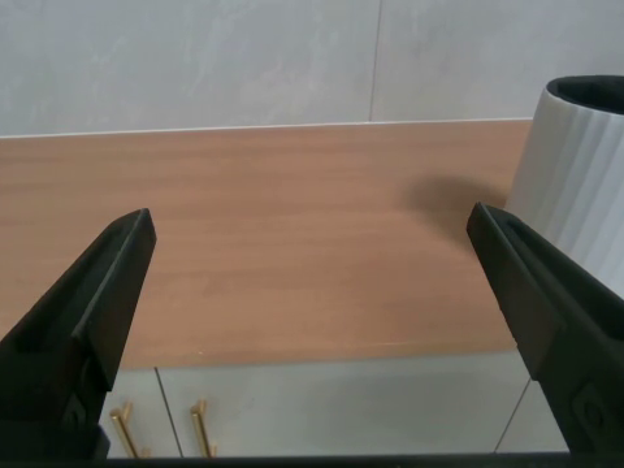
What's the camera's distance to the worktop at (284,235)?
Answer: I'd say 0.537m.
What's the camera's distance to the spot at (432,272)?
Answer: I'd say 0.484m.
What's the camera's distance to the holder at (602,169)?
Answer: I'd say 0.356m.
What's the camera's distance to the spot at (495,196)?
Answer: I'd say 0.633m.
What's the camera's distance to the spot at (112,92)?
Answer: I'd say 0.791m.
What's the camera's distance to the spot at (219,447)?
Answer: I'd say 0.463m.
